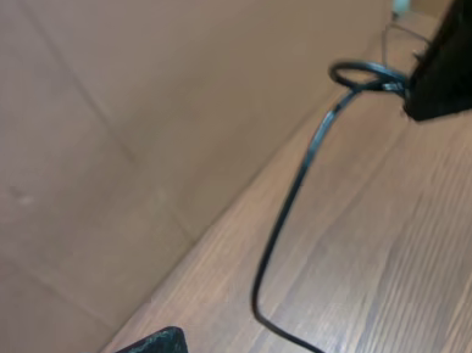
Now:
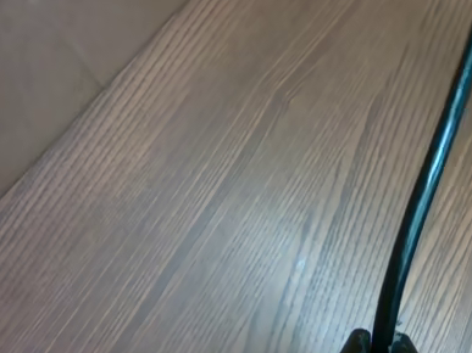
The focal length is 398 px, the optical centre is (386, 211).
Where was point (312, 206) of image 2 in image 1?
[342, 331]
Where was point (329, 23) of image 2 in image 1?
[360, 182]
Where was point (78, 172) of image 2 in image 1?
[173, 307]
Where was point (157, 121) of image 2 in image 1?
[231, 265]
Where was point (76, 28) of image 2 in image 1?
[184, 207]
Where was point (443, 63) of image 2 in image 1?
[451, 207]
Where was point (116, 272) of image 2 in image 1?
out of view
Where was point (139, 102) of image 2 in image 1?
[219, 252]
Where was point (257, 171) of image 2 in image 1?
[301, 302]
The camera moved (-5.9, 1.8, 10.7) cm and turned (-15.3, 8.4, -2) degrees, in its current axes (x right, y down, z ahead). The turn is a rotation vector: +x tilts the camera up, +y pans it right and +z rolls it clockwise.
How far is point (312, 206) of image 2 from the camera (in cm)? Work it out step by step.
Match in image 1: (342, 331)
Lens distortion: small
With the camera's turn undone = (342, 331) rotated by (15.3, -8.4, 2) degrees = (282, 220)
Parallax in x = 282 − 312 = -30 px
Pixels from centre = 282 − 386 = -104 px
Depth = (focal length × move right − pixels from centre × move ahead) / parallax = (398 × (-5.9) − (-104) × 10.7) / (-30) = (-2348.2 − (-1112.8)) / (-30) = -1235.4 / (-30) = 41.2 cm
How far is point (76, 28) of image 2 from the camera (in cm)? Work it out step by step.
Match in image 1: (184, 207)
Lens distortion: too large to triangulate
Estimated depth ≈ 36.1 cm
